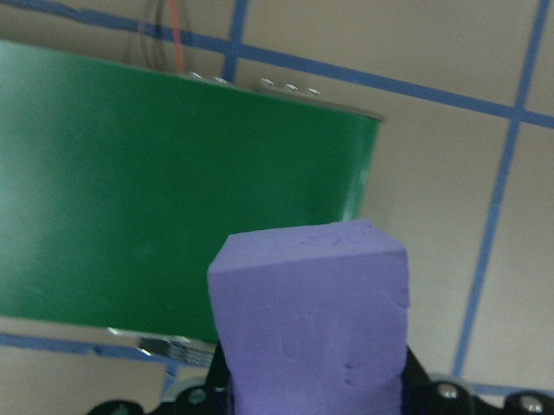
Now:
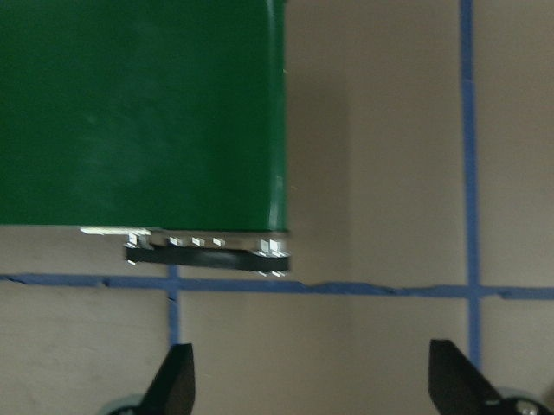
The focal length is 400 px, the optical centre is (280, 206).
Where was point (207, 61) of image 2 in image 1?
[288, 168]
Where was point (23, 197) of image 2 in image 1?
[43, 286]
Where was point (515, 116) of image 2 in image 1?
[529, 237]
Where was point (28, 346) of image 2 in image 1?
out of view
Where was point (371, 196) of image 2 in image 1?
hidden
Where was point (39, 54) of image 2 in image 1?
[84, 118]
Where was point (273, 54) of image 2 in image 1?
[357, 172]
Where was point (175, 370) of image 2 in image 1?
on the gripper
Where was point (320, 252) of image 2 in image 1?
hidden
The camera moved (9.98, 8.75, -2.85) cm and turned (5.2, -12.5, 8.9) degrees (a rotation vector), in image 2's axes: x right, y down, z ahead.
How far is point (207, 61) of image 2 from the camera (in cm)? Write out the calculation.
Same point in image 1: (288, 168)
Lens distortion: small
With the camera's turn undone = (288, 168) rotated by (-5.2, 12.5, -8.9) degrees = (373, 196)
Parallax in x = 373 - 207 = 166 px
Pixels from centre = 373 - 280 = 93 px
Depth = (focal length · move right - pixels from centre · move ahead) / parallax = (400 · 9.98 - 93 · (-2.85)) / 166 = (3992 - (-265.05)) / 166 = 4257.05 / 166 = 25.6 cm
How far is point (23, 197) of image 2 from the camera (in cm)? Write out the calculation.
Same point in image 1: (43, 286)
Lens distortion: small
With the camera's turn undone = (43, 286) rotated by (-5.2, 12.5, -8.9) degrees = (161, 342)
Parallax in y = 342 - 197 = 145 px
Pixels from centre = 342 - 206 = 136 px
Depth = (focal length · move down - pixels from centre · move ahead) / parallax = (400 · 8.75 - 136 · (-2.85)) / 145 = (3500 - (-387.6)) / 145 = 3887.6 / 145 = 26.8 cm
